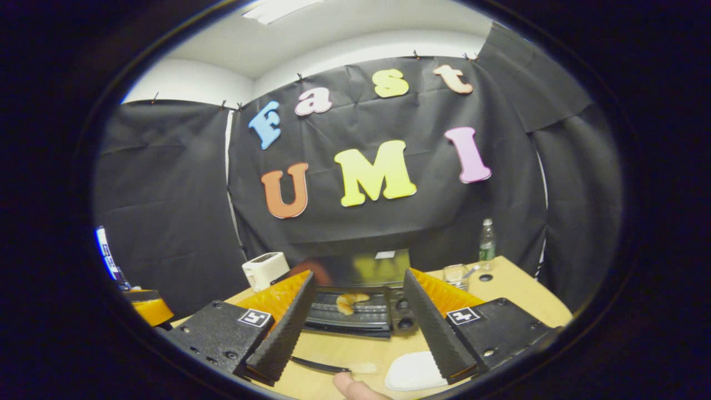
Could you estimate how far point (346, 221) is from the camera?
83.7 centimetres
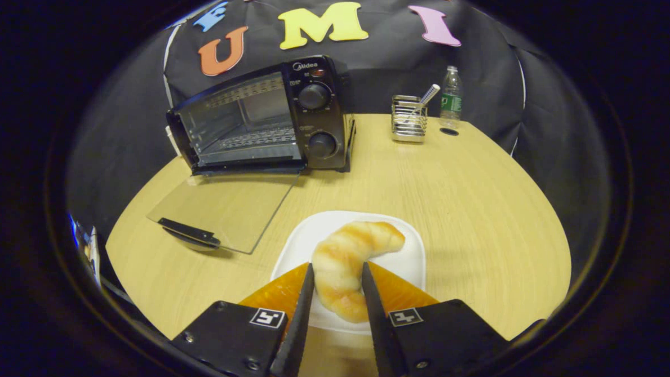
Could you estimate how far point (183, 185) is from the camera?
32.0 centimetres
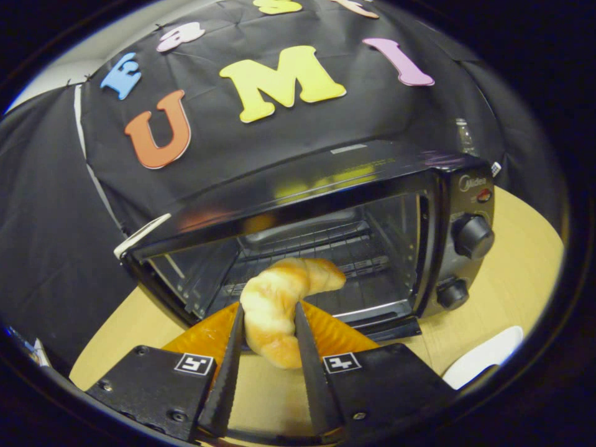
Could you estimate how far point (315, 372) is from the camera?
6.2 centimetres
